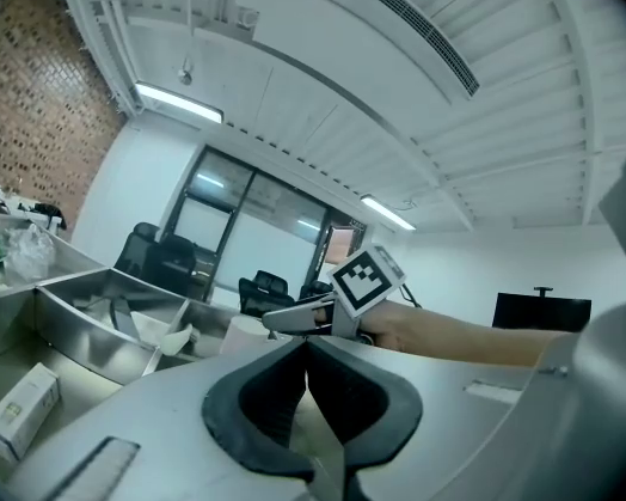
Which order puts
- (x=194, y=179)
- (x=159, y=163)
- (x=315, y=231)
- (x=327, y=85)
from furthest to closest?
(x=315, y=231)
(x=194, y=179)
(x=159, y=163)
(x=327, y=85)

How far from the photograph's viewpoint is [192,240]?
2469 mm

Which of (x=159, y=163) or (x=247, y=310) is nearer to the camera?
(x=247, y=310)

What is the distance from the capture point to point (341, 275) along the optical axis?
224 mm

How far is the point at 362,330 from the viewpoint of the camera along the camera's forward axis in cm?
22.7

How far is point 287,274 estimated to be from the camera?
313.2 centimetres

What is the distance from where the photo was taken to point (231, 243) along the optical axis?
8.846ft

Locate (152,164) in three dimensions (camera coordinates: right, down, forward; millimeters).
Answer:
(-2294, -1219, 1839)

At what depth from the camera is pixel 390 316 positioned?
0.712 feet

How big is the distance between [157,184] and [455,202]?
418.9 cm

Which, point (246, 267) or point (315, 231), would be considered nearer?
point (246, 267)

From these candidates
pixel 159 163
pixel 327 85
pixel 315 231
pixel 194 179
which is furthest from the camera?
pixel 315 231

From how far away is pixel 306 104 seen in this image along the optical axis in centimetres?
157.6

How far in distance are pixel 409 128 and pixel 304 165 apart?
66.16 inches

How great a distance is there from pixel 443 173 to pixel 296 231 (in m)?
2.404

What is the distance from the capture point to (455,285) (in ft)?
8.711

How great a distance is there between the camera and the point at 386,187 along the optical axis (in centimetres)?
262.8

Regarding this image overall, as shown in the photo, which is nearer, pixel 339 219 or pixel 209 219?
pixel 209 219

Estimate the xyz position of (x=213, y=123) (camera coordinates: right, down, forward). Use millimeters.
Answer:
(-1465, -1890, 2076)

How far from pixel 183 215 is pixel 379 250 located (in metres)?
3.071

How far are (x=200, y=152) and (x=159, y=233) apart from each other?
65.99 inches

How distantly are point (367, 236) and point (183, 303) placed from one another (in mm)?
3796

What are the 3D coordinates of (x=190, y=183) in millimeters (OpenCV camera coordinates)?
(-1934, -1052, 2364)
